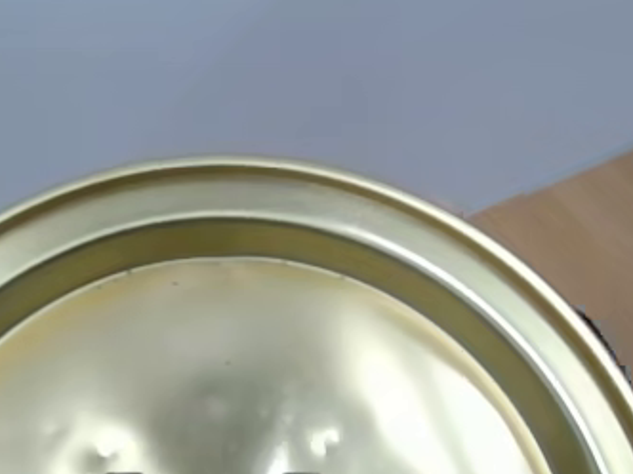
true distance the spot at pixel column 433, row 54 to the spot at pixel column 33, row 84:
18.7cm
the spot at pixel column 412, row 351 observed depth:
15.2cm
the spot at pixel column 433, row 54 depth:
36.9cm
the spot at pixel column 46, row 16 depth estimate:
26.5cm
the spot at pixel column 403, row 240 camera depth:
15.1cm
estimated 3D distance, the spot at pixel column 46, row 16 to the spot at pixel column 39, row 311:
15.3cm
